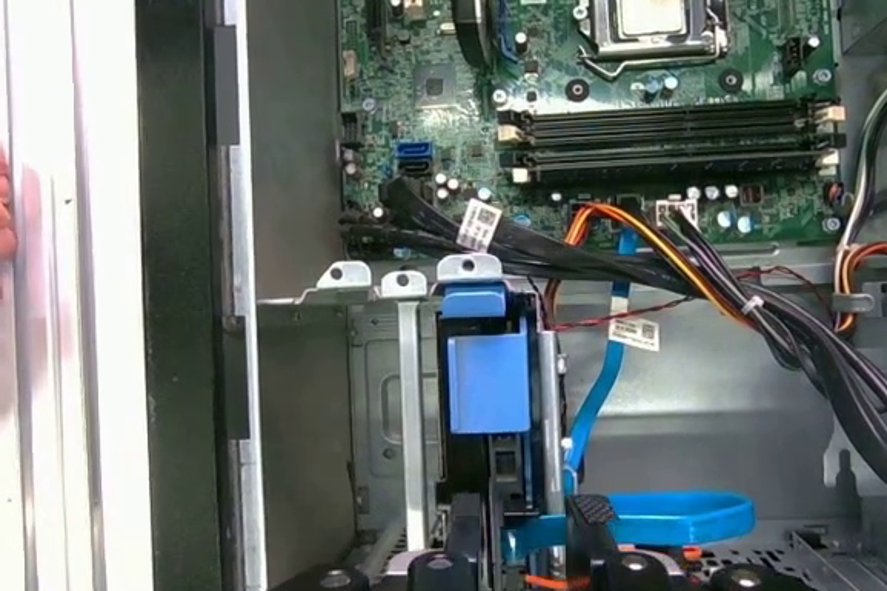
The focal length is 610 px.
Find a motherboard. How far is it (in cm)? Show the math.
Position in the image: (544, 63)
Edge pixels: (343, 76), (835, 76)
Apparent size = 835 - 343 = 492 px
Real size ≈ 24.4 cm
Distance = focal length · real size / apparent size = 610 · 24.4 / 492 = 30.3 cm
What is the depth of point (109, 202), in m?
0.344
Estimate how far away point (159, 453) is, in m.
0.152
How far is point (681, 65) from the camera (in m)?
0.301
